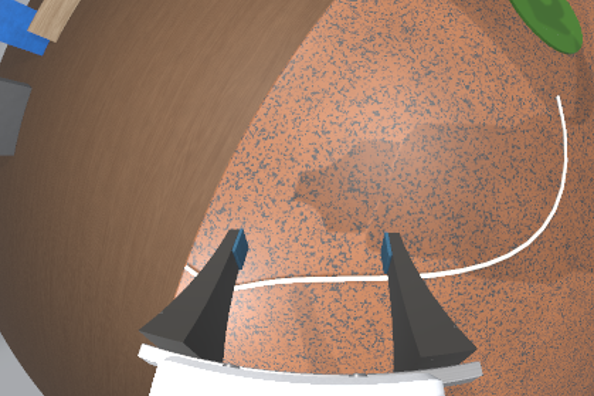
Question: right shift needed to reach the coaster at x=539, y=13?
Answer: Yes

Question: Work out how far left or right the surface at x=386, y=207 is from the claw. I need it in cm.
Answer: 4.2 centimeters to the right

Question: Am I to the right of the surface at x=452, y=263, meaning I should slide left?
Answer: No

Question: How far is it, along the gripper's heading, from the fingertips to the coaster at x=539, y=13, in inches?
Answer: Roughly 5.3 inches

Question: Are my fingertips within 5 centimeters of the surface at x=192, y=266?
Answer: No

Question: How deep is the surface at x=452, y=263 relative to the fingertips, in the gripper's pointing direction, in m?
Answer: Roughly 0.018 meters

